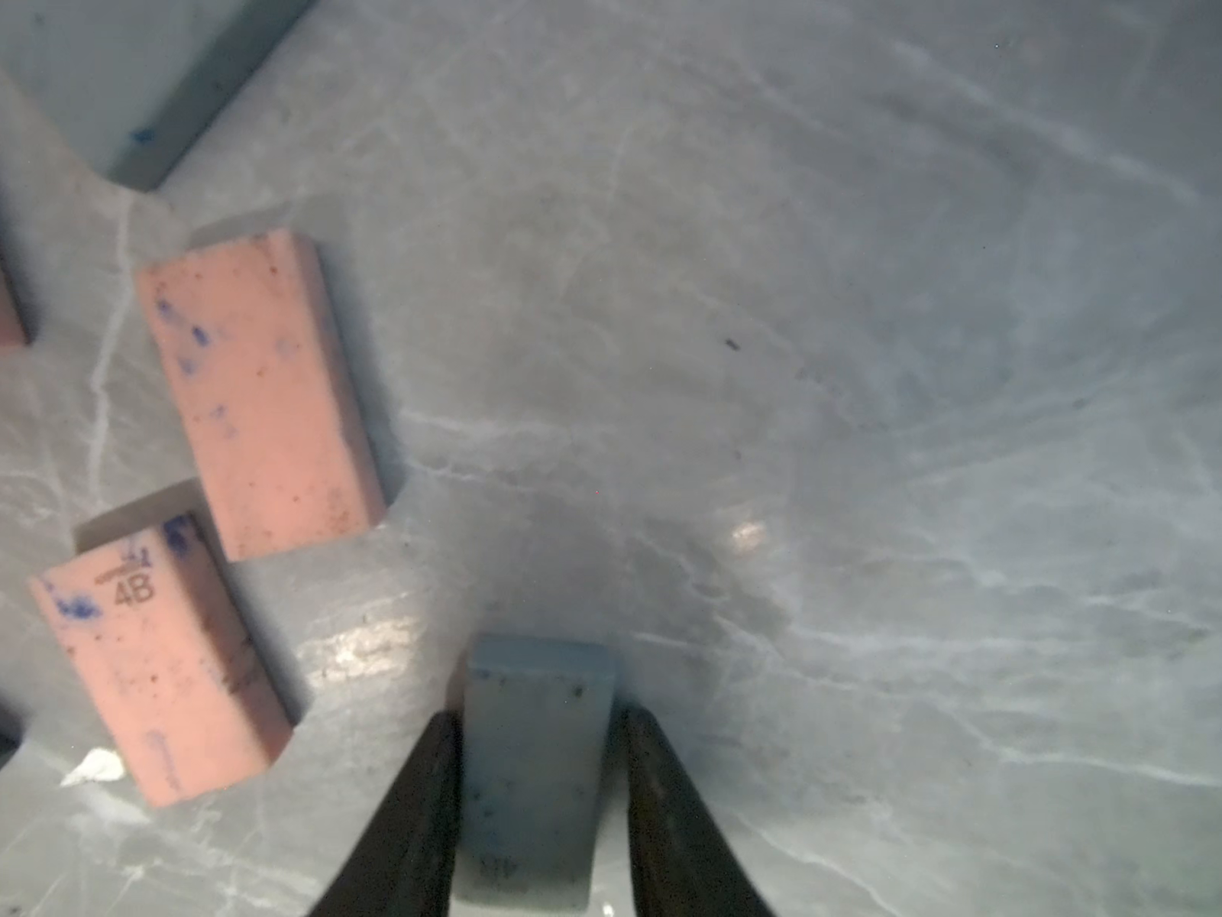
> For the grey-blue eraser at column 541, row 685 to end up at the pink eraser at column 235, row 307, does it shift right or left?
Left
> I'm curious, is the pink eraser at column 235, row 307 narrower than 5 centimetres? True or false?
True
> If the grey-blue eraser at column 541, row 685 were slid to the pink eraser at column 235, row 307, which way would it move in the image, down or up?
Up
